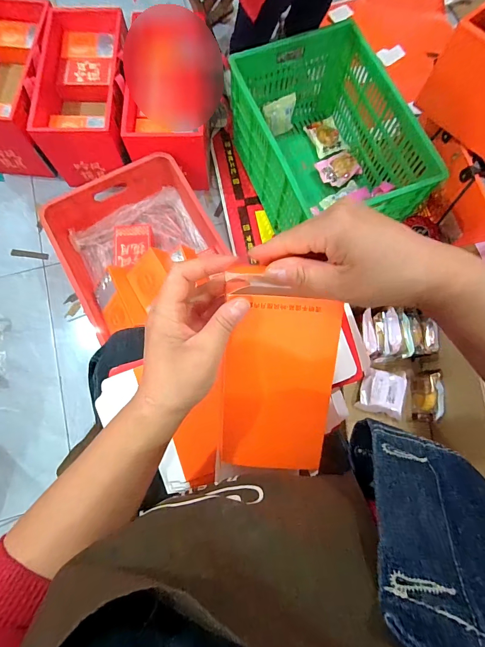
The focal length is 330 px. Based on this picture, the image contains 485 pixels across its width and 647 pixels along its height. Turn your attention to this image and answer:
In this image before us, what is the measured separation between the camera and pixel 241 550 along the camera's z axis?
0.183m

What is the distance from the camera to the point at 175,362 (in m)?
0.233

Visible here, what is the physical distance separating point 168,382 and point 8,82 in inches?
48.81

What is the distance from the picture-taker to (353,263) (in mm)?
210

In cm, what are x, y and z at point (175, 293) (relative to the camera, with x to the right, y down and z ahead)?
(-4.9, -2.2, 24.2)

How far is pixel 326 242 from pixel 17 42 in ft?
4.299

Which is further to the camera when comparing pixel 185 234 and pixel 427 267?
pixel 185 234

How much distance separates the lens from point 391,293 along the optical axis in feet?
0.703

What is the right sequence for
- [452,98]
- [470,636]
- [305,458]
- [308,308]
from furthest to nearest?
[452,98], [305,458], [308,308], [470,636]

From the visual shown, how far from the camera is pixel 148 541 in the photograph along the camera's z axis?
18.8cm

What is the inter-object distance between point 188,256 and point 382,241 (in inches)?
23.29

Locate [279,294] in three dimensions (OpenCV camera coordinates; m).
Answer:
(0.030, -0.024, 0.266)

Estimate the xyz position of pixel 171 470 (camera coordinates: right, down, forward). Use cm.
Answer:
(-8.1, 16.7, 37.4)

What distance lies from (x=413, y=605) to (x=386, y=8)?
167.1 centimetres

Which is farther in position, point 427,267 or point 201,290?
point 201,290

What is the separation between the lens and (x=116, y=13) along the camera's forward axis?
887mm

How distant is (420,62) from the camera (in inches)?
42.29

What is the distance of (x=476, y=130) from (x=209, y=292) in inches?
33.57

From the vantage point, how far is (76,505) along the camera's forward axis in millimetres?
229

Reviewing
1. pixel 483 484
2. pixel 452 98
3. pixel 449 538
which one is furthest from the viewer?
pixel 452 98

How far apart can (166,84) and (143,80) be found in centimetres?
7.2

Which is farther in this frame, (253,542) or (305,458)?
(305,458)

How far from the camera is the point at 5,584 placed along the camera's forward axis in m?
0.207
